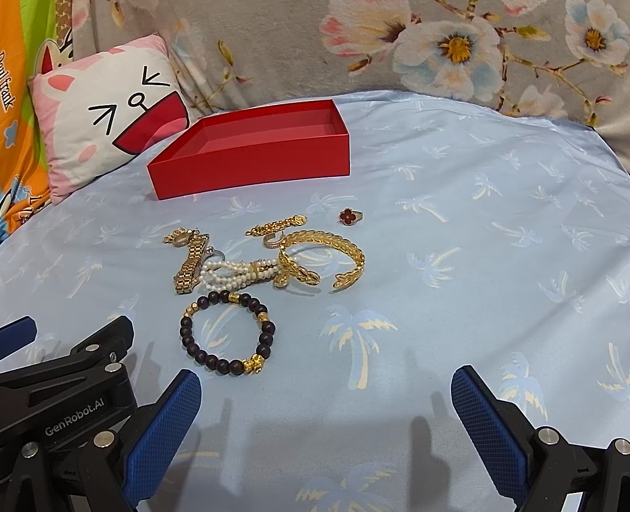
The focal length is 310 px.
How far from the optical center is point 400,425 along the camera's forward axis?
123 mm

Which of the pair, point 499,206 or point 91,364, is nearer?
point 91,364

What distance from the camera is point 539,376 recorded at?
12.6cm

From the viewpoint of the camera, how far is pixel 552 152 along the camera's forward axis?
37.1cm

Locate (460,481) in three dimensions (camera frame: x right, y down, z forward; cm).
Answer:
(6.2, 9.5, 9.6)

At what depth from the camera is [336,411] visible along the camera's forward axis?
0.437 feet

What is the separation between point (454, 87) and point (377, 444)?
0.642 meters

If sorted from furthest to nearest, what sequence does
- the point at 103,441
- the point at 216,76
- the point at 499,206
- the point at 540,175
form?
1. the point at 216,76
2. the point at 540,175
3. the point at 499,206
4. the point at 103,441

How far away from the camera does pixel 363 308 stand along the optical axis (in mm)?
185

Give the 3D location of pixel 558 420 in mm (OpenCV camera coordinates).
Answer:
(125, 81, 105)

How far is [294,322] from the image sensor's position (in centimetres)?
18.1

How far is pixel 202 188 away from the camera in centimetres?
34.6

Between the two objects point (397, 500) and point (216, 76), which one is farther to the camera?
point (216, 76)

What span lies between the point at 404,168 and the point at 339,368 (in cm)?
27.9

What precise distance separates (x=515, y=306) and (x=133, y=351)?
0.251 m

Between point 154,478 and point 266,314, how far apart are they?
12.4 cm

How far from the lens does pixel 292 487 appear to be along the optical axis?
4.11 inches

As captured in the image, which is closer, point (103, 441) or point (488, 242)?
point (103, 441)

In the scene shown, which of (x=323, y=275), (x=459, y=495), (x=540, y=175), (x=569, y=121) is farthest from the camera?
(x=569, y=121)

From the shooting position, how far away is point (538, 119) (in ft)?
1.585

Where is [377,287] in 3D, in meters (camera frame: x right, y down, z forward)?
(0.041, 0.020, 0.198)

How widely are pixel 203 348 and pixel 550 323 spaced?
21.8cm

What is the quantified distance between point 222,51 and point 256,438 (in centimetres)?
72.2
